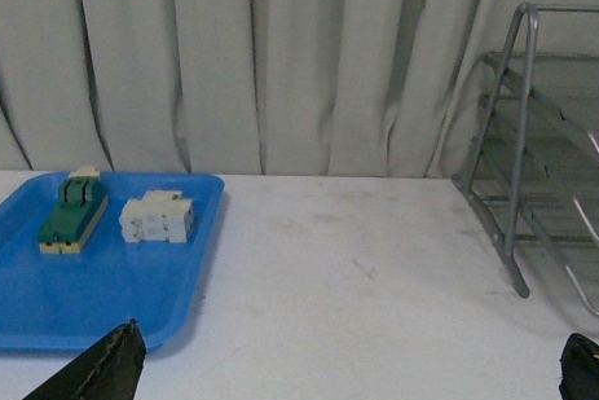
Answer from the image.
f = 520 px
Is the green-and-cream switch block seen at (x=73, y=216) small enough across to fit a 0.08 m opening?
Yes
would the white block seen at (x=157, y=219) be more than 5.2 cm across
Yes
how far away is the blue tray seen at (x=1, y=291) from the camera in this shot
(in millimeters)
Estimated at 515 mm.
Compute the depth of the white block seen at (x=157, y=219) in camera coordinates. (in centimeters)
Close to 57.9 cm.
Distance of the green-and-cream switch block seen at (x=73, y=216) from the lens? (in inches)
Around 23.0 in.
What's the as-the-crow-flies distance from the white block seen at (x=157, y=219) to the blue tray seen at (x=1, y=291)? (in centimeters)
I get 17.0 cm.
